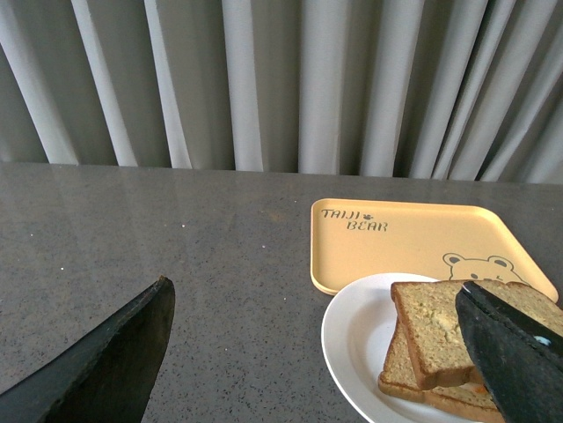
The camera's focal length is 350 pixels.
pixel (539, 350) distance from lens	7.2cm
farther from camera (pixel (230, 259) vs pixel (163, 195))	Pixel (163, 195)
relative depth pixel (244, 92) wrt pixel (233, 410)	31.4cm
depth of pixel (384, 75)	58.9cm
distance camera to pixel (544, 119)	62.8cm
